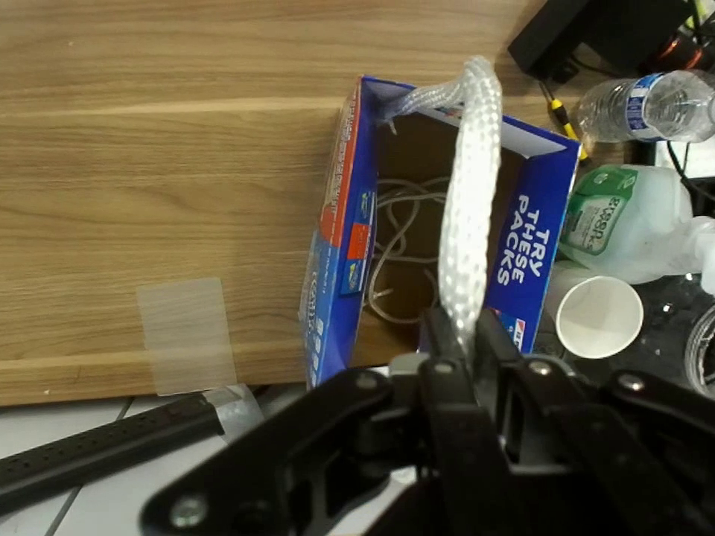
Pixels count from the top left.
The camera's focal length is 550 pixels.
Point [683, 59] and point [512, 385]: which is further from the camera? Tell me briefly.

Point [683, 59], I'd say.

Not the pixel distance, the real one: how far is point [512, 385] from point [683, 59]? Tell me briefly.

Looks like 56.6 centimetres.

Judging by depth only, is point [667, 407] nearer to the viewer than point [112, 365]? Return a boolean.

True

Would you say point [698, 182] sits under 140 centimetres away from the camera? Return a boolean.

True

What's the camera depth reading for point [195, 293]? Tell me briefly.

61.8 centimetres or so.

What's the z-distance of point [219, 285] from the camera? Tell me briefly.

Point [219, 285] sits about 61.9 centimetres away.

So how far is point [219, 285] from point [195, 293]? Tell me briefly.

I'd say 2.8 centimetres.

